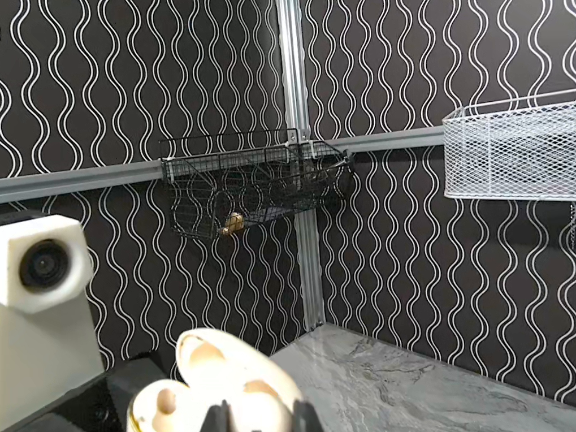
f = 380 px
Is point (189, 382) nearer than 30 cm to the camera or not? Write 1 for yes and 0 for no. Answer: 1
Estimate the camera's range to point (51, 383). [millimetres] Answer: 160 mm.
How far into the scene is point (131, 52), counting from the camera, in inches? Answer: 23.9 in.
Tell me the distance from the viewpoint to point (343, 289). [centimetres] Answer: 91.1 cm.
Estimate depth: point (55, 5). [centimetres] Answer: 51.9 cm.
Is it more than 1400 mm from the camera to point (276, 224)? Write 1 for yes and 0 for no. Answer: 0
